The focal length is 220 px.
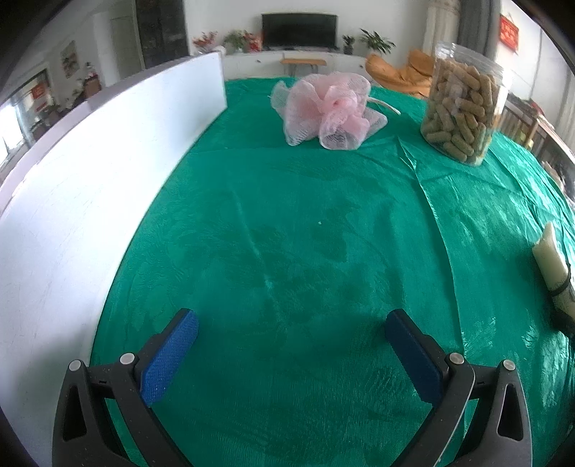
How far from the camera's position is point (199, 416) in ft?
0.258

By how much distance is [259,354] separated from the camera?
0.330 ft

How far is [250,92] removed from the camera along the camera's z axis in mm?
334

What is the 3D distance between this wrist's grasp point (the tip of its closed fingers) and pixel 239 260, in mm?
40

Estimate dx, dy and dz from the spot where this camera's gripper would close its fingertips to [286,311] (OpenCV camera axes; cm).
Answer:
(-0.2, 0.0, -1.6)

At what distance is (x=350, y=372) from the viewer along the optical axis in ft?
0.312

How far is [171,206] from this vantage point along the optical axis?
15.9 cm

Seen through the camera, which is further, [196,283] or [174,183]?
[174,183]

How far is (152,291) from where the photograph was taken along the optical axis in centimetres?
11.7

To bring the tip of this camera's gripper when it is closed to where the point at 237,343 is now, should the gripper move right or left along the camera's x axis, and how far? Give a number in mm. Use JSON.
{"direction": "left", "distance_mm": 27}

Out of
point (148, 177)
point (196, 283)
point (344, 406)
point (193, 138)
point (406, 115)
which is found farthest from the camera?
point (406, 115)

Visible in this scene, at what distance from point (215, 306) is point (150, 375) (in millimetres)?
60

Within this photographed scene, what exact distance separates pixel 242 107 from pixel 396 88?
1616 millimetres

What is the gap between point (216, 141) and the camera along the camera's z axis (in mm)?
218

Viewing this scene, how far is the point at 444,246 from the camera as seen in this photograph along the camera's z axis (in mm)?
140

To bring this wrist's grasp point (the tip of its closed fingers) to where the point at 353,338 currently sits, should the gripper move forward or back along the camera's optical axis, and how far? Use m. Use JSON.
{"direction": "back", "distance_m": 0.025}

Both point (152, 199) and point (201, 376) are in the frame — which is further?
point (152, 199)

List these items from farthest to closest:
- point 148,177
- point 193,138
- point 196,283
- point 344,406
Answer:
point 193,138 → point 148,177 → point 196,283 → point 344,406

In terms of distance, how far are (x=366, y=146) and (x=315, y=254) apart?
153mm

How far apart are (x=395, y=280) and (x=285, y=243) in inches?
2.86

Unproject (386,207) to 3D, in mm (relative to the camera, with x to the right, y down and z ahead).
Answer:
(74, -30, 160)

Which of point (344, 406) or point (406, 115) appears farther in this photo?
point (406, 115)

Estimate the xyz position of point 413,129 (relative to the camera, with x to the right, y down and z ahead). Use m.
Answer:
(0.178, -0.170, 0.257)

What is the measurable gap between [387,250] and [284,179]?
0.322 feet

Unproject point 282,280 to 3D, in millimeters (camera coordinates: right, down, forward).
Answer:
(-5, 20, 125)

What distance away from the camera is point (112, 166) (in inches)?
4.13

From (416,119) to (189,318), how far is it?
0.411 metres
